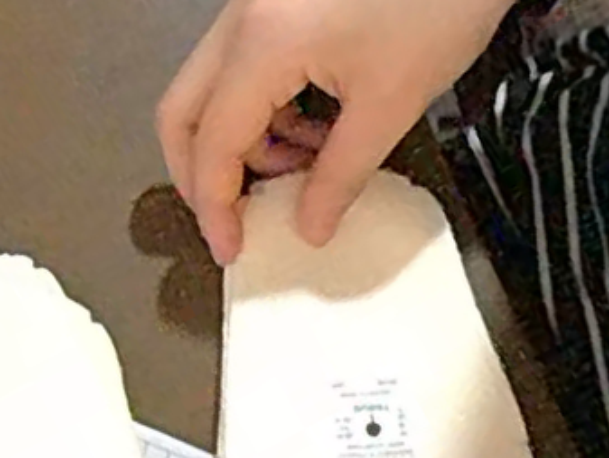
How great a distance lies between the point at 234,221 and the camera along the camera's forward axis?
13.51 inches

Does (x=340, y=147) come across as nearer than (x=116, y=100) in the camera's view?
Yes

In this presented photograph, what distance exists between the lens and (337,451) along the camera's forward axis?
33.7 cm

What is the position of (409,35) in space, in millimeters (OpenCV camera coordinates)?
(31, -59, 329)

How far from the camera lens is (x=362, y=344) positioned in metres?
0.353

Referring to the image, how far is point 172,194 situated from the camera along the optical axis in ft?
1.206

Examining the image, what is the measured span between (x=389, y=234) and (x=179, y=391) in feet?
0.294

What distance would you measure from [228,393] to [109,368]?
40 millimetres

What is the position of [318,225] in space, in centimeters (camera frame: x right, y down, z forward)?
(0.4, -0.1, 35.6)

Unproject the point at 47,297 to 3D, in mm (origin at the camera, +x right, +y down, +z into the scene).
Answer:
(-86, 23, 342)

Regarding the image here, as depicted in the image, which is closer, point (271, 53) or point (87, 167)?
point (271, 53)

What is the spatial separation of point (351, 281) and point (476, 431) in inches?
2.47

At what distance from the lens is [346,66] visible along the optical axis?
32.9 centimetres

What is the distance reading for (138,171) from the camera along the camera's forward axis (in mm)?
371

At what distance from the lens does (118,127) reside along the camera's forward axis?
37.8 centimetres

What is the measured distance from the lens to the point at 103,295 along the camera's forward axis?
35.1 centimetres

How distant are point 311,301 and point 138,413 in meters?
0.070

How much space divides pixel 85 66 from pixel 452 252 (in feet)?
0.493

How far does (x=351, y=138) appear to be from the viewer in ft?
1.118
